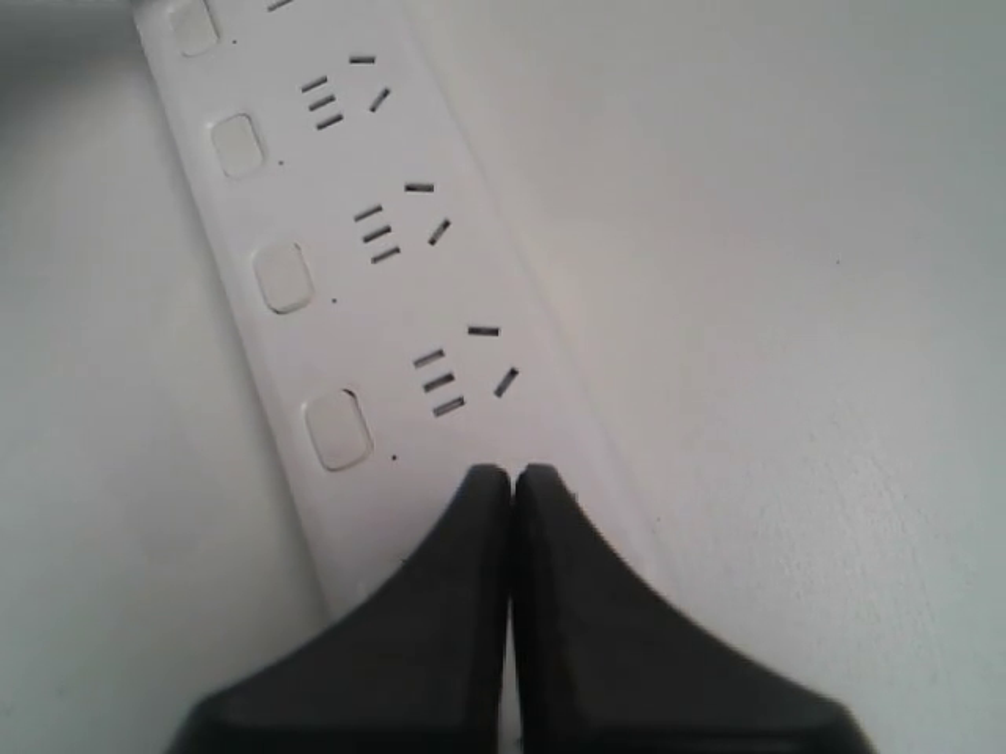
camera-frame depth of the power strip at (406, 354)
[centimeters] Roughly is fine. Approximately 18 cm.
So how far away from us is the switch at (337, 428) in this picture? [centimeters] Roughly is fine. Approximately 18 cm.
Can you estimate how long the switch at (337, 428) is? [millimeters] Approximately 18 mm.
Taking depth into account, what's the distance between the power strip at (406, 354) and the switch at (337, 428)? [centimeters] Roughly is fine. Approximately 2 cm.
